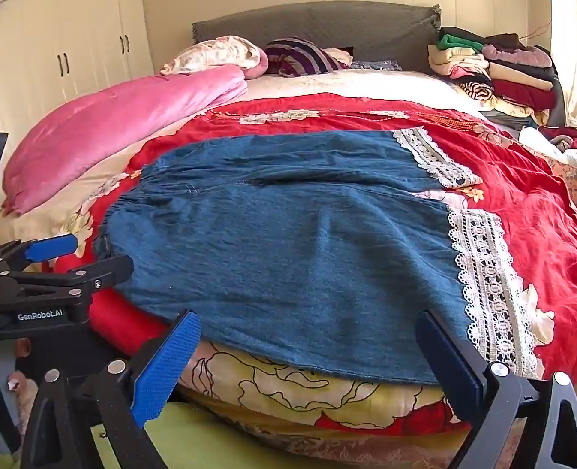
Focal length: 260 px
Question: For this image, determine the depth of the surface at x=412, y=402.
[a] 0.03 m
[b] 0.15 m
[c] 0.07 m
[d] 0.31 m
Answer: b

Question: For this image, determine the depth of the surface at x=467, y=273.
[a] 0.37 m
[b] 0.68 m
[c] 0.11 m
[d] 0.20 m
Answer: d

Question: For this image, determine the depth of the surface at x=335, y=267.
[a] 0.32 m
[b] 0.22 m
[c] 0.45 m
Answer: b

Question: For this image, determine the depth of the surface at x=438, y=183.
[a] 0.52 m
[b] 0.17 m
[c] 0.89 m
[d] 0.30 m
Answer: d

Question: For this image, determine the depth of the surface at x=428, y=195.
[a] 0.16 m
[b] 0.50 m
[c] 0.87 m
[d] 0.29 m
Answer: d

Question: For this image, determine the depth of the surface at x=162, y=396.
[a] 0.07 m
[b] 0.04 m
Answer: a

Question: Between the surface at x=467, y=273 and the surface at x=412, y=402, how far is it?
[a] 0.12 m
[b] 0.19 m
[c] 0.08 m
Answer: a

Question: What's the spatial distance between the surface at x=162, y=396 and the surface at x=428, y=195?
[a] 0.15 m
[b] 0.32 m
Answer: b

